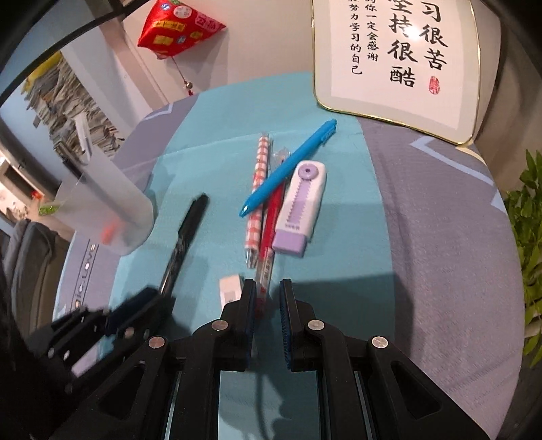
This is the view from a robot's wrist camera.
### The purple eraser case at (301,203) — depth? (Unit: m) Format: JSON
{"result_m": 0.140}

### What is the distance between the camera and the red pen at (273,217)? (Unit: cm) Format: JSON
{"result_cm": 15.0}

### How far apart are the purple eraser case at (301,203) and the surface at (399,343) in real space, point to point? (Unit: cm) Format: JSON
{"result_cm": 11.4}

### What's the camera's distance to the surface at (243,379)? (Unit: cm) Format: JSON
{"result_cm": 10.9}

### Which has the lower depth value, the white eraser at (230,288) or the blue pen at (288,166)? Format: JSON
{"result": "white eraser"}

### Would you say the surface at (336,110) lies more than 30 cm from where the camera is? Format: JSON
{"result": false}

